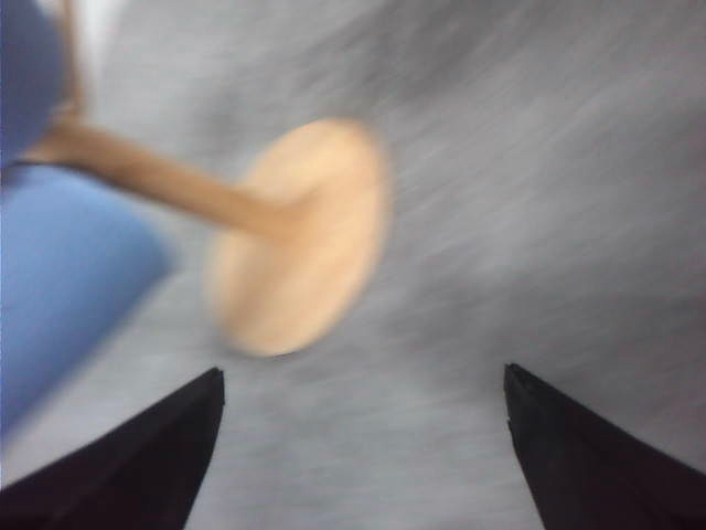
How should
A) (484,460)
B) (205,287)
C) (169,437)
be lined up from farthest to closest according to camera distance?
(205,287)
(484,460)
(169,437)

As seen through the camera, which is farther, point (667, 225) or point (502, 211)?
point (502, 211)

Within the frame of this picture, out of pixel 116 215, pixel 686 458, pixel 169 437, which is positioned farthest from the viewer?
pixel 116 215

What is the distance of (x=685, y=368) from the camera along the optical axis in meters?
0.160

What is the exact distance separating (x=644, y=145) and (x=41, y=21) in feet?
0.700

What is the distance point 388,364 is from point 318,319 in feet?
0.174

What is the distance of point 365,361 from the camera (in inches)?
10.24

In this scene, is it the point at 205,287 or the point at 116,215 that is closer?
the point at 116,215

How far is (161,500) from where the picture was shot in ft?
0.306

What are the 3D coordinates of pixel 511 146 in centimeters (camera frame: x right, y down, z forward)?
(6.8, -5.3, 22.7)

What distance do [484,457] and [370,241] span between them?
0.118 metres

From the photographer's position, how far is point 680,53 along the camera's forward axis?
18.2 centimetres

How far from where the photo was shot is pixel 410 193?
0.874ft

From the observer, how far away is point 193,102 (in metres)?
0.520

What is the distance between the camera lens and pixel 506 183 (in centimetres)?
22.4

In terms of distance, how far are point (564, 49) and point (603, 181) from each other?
2.66 inches

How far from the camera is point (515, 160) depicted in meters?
0.224

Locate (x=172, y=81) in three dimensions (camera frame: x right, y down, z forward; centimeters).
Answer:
(-21.7, -20.8, 57.3)

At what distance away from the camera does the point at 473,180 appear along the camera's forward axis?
0.238 metres

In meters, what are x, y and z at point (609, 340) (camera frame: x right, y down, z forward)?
(0.088, 0.027, 0.178)

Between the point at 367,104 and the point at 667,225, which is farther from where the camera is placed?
the point at 367,104

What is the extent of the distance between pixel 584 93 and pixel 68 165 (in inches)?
8.64

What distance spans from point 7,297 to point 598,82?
0.231 meters
